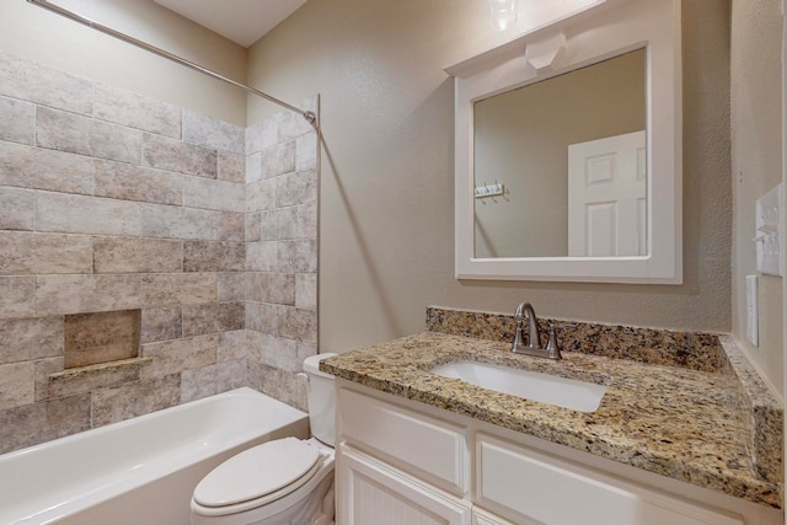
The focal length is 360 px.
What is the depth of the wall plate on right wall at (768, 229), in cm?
57.2
